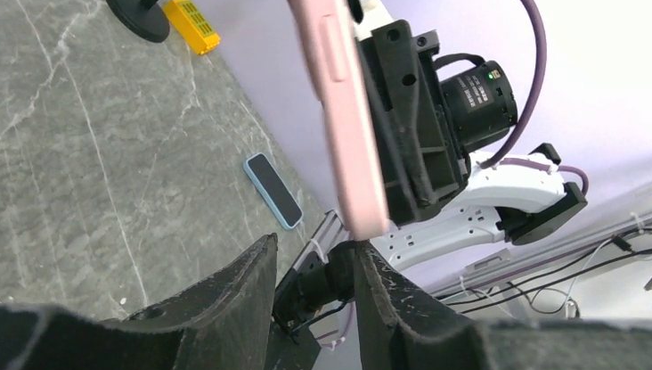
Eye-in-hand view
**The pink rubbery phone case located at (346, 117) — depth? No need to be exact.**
11 cm

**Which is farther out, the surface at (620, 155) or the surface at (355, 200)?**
The surface at (620, 155)

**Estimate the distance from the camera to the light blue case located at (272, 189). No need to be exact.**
72 cm

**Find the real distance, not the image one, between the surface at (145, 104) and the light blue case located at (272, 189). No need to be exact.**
26 cm

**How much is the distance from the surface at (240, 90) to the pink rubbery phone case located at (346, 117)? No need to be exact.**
76 cm

